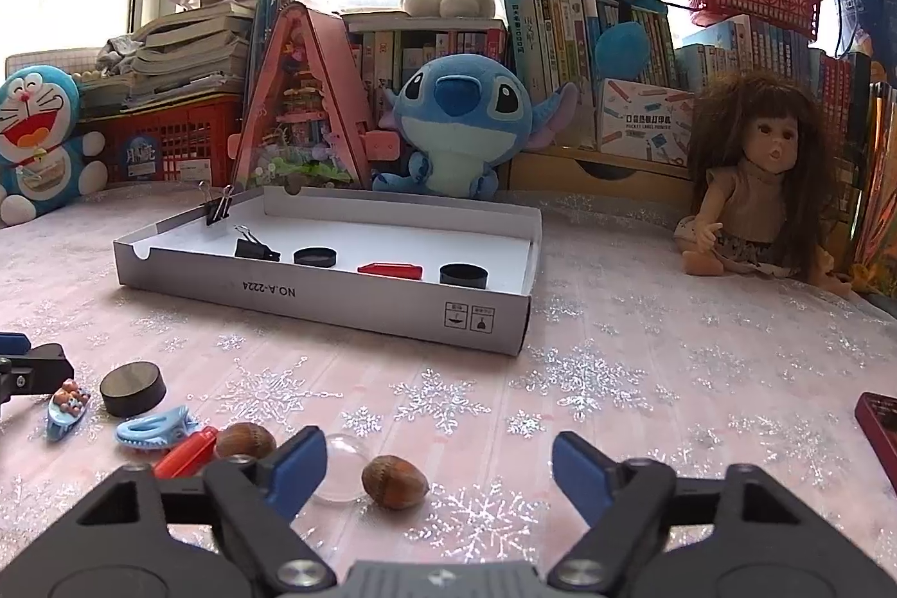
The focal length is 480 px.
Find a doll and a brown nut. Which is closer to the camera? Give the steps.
Doll: pixel (752, 181), depth ≈ 42.0 cm
Brown nut: pixel (396, 480), depth ≈ 15.9 cm
Comparison: 15.9 < 42.0
Answer: brown nut
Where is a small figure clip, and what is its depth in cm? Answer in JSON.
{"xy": [67, 413], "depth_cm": 16.7}
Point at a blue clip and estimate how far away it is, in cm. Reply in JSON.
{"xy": [158, 427], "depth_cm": 16.6}
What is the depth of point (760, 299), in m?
0.365
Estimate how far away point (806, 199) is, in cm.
38.7
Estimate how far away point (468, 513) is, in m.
0.161
